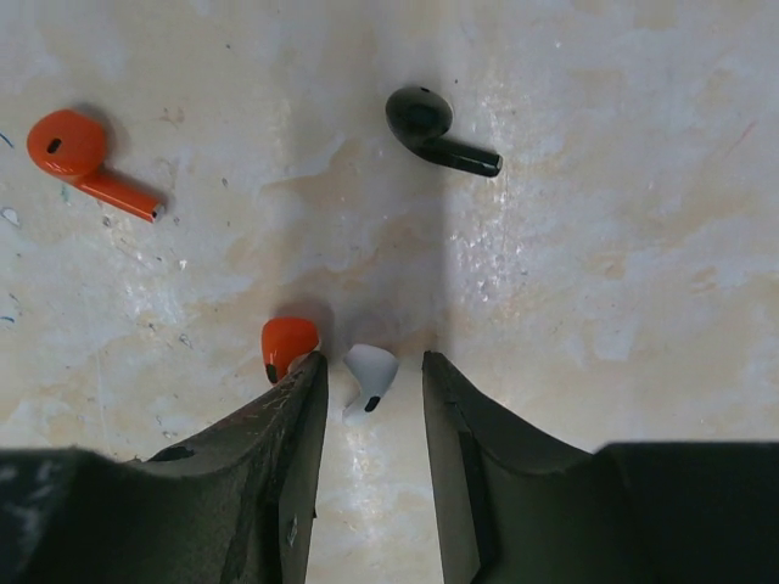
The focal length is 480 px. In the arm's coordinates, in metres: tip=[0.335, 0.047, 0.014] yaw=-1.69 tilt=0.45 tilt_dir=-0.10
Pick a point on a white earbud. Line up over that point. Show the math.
White earbud: at (374, 365)
Where the gripper would land: (377, 360)
Gap right in the picture ≈ -0.001 m
Gap up in the picture ≈ -0.001 m
Picture right, in the arm's axes = (cos(yaw), sin(yaw)) = (cos(-1.69), sin(-1.69)) = (-0.119, -0.993)
Picture up, in the arm's axes = (-sin(yaw), cos(yaw)) = (0.993, -0.119)
Move = gap right × picture right + gap up × picture up = -0.001 × (-0.119, -0.993) + (-0.001) × (0.993, -0.119) = (-0.001, 0.001) m
Goal = tip + move = (0.335, 0.047) + (-0.001, 0.001) = (0.334, 0.048) m
Length of the move = √((-0.001)² + 0.001²) = 0.001 m
Lined up before moving (within 0.02 m)? 0.001 < 0.02, so yes
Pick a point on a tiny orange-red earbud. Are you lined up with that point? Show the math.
Tiny orange-red earbud: at (290, 337)
Where the gripper would land: (377, 360)
Gap right in the picture ≈ -0.026 m
Gap up in the picture ≈ 0.012 m
Picture right, in the arm's axes = (cos(yaw), sin(yaw)) = (cos(-1.69), sin(-1.69)) = (-0.119, -0.993)
Picture up, in the arm's axes = (-sin(yaw), cos(yaw)) = (0.993, -0.119)
Move = gap right × picture right + gap up × picture up = -0.026 × (-0.119, -0.993) + 0.012 × (0.993, -0.119) = (0.015, 0.024) m
Goal = tip + move = (0.335, 0.047) + (0.015, 0.024) = (0.350, 0.071) m
Length of the move = √(0.015² + 0.024²) = 0.028 m
Lined up (within 0.02 m)? 0.028 ≥ 0.02, so no
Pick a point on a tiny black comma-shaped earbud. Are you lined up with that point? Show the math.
Tiny black comma-shaped earbud: at (420, 114)
Where the gripper would land: (377, 360)
Gap right in the picture ≈ 0.009 m
Gap up in the picture ≈ 0.074 m
Picture right, in the arm's axes = (cos(yaw), sin(yaw)) = (cos(-1.69), sin(-1.69)) = (-0.119, -0.993)
Picture up, in the arm's axes = (-sin(yaw), cos(yaw)) = (0.993, -0.119)
Move = gap right × picture right + gap up × picture up = 0.009 × (-0.119, -0.993) + 0.074 × (0.993, -0.119) = (0.072, -0.018) m
Goal = tip + move = (0.335, 0.047) + (0.072, -0.018) = (0.407, 0.029) m
Length of the move = √(0.072² + (-0.018)²) = 0.074 m
Lined up (within 0.02 m)? 0.074 ≥ 0.02, so no
